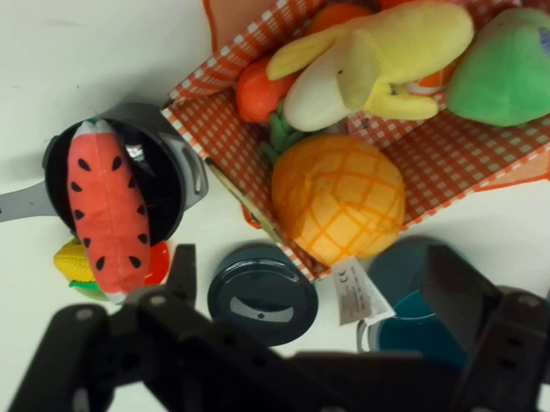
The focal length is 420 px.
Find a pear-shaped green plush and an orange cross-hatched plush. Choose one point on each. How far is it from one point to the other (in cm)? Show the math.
Pear-shaped green plush: at (506, 72), depth: about 25.7 cm
Orange cross-hatched plush: at (340, 194), depth: about 26.1 cm
Offset across the image: about 12.6 cm
Depth offset = 26.1 - 25.7 = 0.4 cm
Straight-line distance = sqrt(offset across the image^2 + depth offset^2) = sqrt(12.6^2 + 0.4^2) = 12.6 cm
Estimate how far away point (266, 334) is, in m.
0.441
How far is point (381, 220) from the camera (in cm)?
26.2
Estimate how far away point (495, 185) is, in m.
0.383
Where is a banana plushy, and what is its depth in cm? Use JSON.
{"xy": [408, 43], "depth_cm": 25.0}
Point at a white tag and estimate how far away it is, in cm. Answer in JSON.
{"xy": [357, 294], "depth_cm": 25.9}
